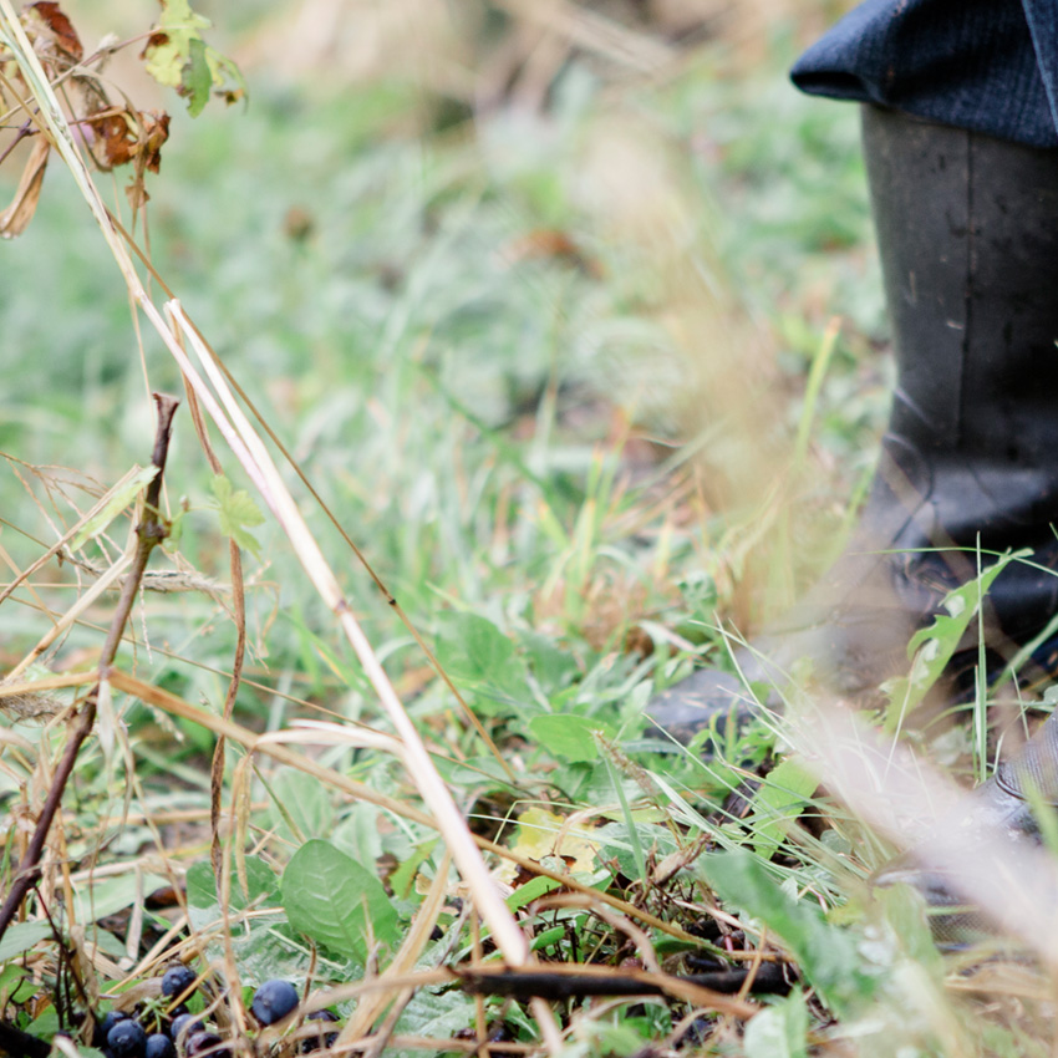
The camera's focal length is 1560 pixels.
Give me the longest visible dimension of the cluster of dark berries located at x=189, y=1023. Measure in metres. Answer: 0.090 meters
Need depth of the cluster of dark berries located at x=189, y=1023 from the camera. Measure in metres. Answer: 0.600 meters
distance from camera to the thin twig located at x=85, y=708 (metres)? Answer: 0.543 meters
